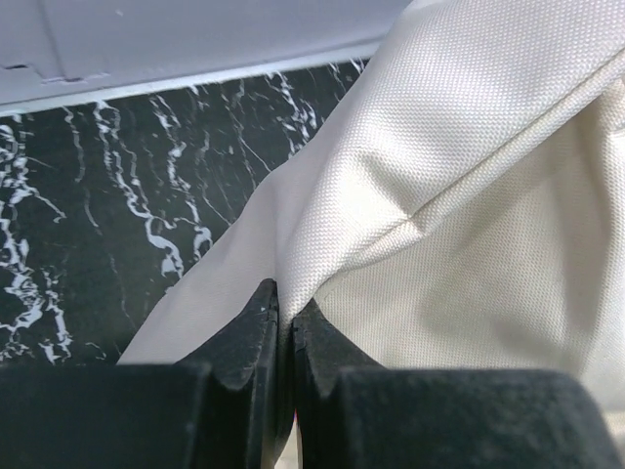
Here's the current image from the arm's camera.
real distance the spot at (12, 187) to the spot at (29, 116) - 7.9cm
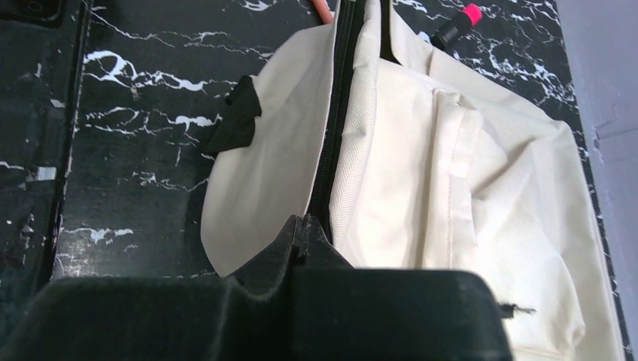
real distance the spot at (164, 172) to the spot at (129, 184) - 2.7cm
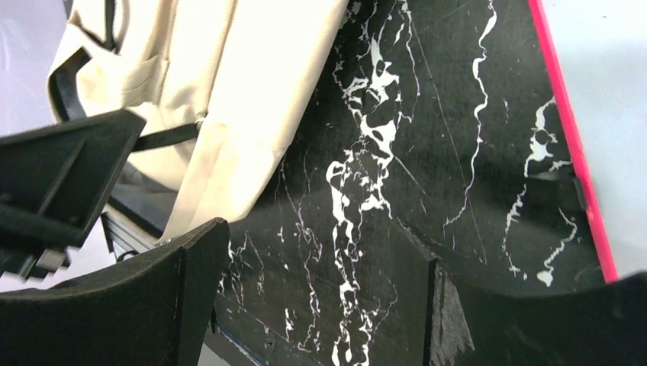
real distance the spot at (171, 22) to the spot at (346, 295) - 23.7cm
